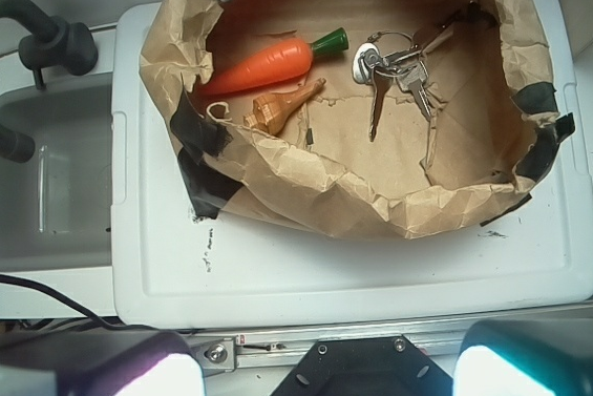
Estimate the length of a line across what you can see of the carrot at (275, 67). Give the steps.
Real size ~ 3.0 cm
Edge pixels: (269, 47), (280, 83)
Apparent size = sqrt((280 - 269)**2 + (83 - 47)**2) = 38 px
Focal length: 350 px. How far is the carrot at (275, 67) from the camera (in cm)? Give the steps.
Depth = focal length * real size / apparent size = 350 * 3.0 / 38 = 27.6 cm
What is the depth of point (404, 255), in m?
0.276
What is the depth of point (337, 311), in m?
0.273
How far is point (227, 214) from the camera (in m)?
0.281
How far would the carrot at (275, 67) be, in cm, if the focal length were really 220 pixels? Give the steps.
Depth = focal length * real size / apparent size = 220 * 3.0 / 38 = 17.4 cm
